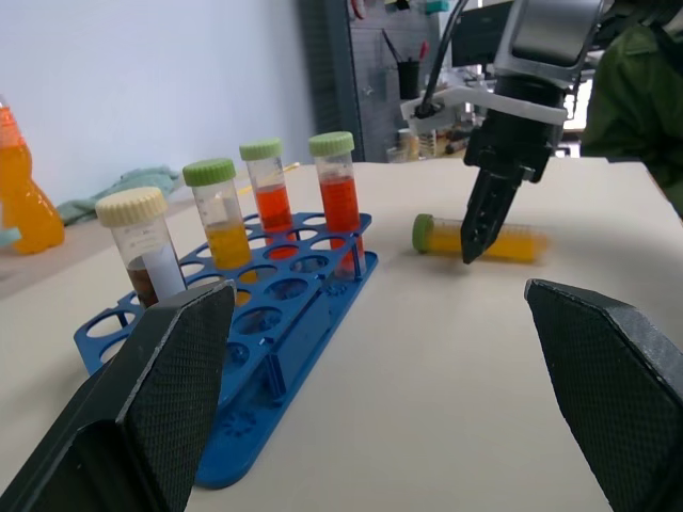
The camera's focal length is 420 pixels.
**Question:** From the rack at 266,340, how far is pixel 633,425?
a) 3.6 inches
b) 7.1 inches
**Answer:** b)

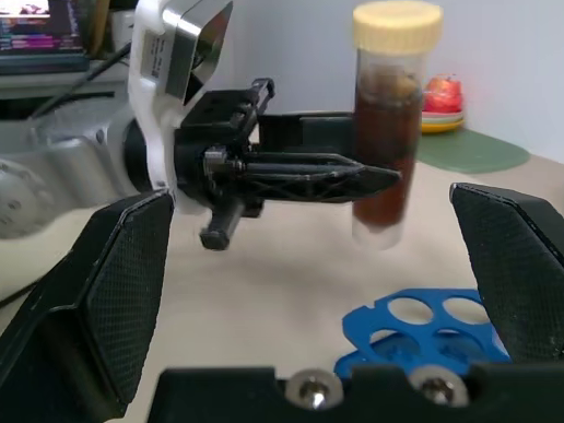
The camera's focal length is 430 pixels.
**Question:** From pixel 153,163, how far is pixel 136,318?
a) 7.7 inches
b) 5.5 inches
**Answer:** b)

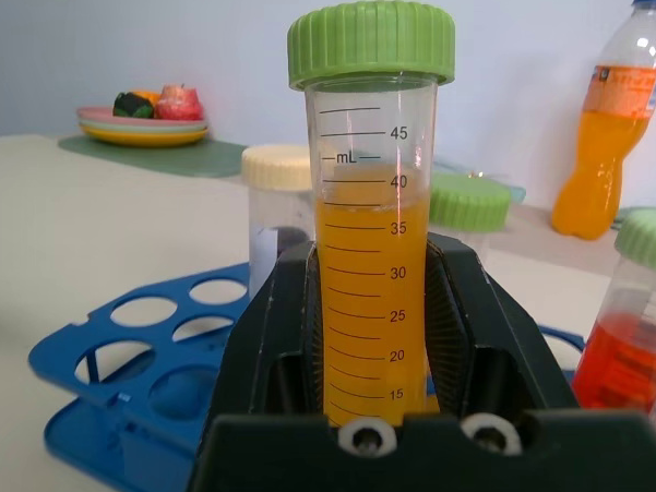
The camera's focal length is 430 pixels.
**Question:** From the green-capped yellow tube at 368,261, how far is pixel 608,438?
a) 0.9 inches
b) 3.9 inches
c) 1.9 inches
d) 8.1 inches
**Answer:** c)

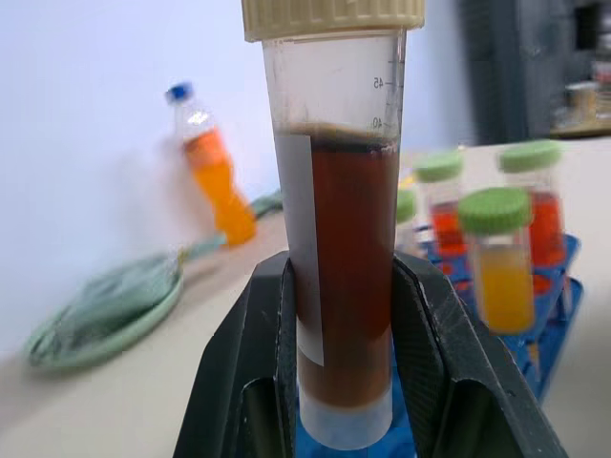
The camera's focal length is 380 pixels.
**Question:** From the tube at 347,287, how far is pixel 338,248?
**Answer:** 0.4 inches

